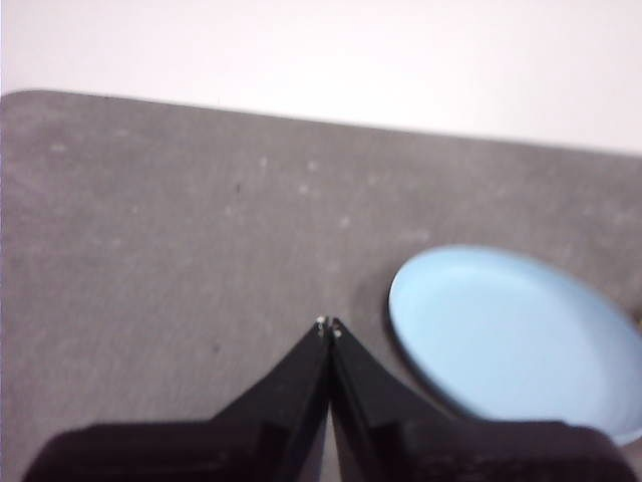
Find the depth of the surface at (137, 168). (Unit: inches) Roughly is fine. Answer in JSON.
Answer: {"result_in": 21}
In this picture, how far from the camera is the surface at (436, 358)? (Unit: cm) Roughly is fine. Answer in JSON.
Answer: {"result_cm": 33}
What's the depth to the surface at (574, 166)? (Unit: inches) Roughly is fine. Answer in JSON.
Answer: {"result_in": 31}
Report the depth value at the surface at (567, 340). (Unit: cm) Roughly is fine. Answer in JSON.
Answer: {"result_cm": 37}
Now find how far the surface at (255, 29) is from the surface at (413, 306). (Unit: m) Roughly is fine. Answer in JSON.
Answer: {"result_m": 0.52}
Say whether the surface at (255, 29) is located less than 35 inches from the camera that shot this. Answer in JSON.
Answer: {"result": true}
